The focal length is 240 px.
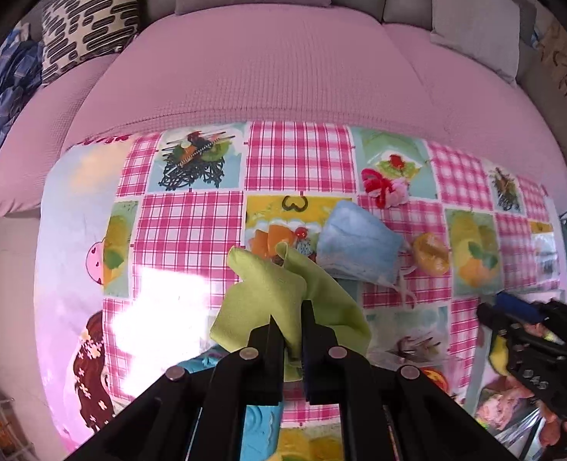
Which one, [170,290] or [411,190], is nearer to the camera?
[170,290]

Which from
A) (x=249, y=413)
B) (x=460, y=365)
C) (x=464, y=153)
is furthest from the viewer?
(x=464, y=153)

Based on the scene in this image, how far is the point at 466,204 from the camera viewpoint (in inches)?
10.09

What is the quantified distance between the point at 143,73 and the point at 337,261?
0.493 meters

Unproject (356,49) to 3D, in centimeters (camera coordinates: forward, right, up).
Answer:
(35.8, 14.3, 37.1)

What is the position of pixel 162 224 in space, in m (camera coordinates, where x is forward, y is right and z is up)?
(0.234, -0.133, 0.009)

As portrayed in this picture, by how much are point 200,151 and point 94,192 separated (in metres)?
0.162

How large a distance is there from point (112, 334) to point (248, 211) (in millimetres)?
214

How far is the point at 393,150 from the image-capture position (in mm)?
269

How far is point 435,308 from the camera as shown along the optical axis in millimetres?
220

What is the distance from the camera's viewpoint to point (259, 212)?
24.2cm

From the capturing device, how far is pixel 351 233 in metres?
0.218

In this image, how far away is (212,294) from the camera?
0.712 feet

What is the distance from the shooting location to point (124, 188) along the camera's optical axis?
245mm

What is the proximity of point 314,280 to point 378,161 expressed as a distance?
0.194 metres

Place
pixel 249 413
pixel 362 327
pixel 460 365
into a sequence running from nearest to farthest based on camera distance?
1. pixel 249 413
2. pixel 362 327
3. pixel 460 365

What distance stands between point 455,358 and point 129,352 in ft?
1.273

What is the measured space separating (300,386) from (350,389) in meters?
0.177

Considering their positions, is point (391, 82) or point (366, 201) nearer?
point (366, 201)

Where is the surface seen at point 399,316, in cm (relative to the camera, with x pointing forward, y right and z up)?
(21.8, 12.4, -9.0)

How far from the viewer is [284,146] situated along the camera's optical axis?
264 mm

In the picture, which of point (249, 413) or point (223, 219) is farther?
point (223, 219)

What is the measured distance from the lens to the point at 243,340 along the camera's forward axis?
0.385 ft
